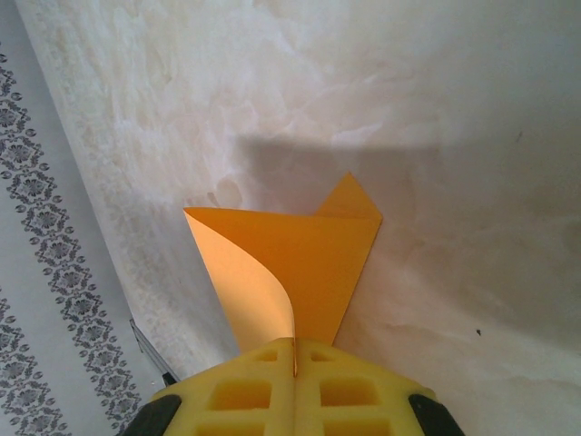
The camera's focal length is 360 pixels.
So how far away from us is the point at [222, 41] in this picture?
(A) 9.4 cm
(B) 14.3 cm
(B)
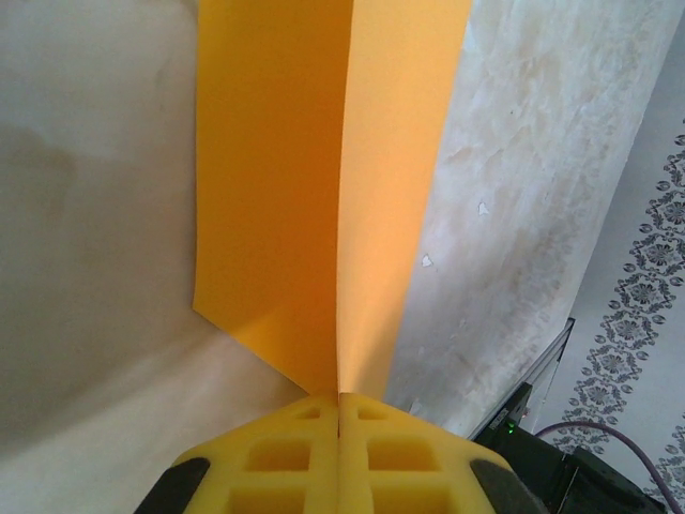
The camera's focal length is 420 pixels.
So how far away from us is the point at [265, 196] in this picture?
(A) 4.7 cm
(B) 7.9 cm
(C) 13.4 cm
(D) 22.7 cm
(B)
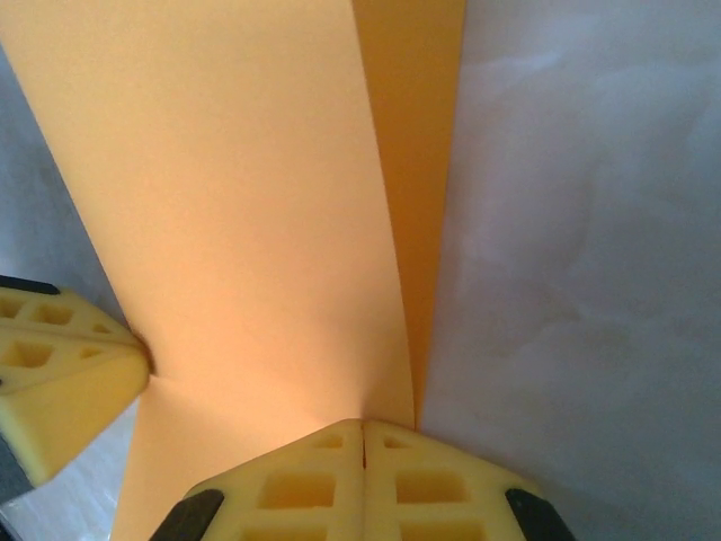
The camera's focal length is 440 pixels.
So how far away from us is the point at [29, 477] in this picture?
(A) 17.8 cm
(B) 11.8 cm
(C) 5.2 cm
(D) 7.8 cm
(B)
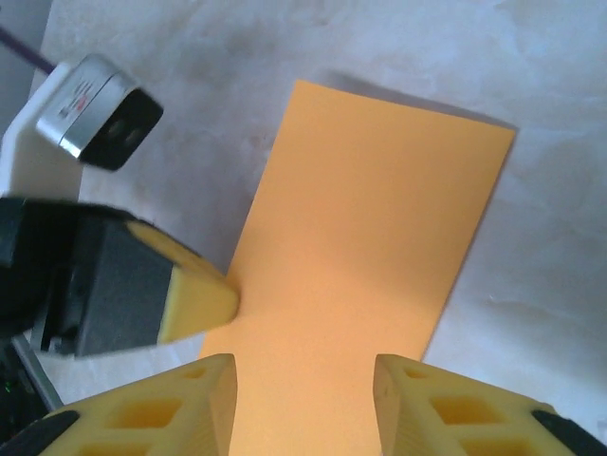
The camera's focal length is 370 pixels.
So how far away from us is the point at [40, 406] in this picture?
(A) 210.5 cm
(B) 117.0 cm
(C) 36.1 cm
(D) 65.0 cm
(C)
